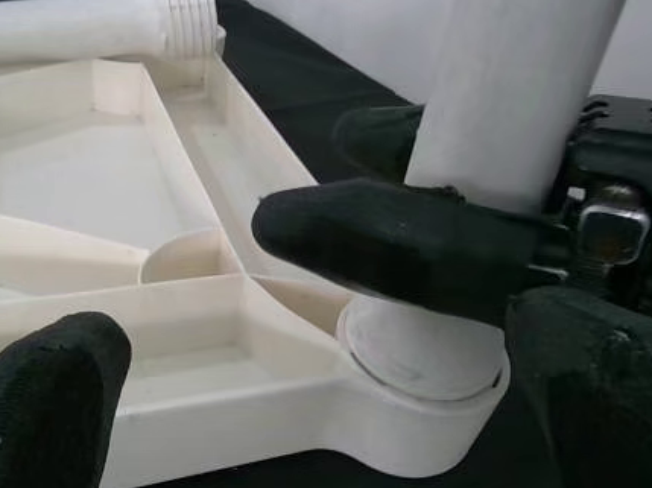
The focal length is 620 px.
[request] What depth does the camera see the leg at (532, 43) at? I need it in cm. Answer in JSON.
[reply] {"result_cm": 13.4}
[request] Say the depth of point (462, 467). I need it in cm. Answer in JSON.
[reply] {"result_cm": 22.9}
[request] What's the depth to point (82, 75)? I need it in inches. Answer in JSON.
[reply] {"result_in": 15.0}
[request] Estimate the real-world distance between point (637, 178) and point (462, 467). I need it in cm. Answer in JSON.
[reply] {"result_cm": 13.6}
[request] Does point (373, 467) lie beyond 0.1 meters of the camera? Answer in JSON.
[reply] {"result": true}
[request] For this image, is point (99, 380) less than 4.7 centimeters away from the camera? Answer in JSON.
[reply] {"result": false}
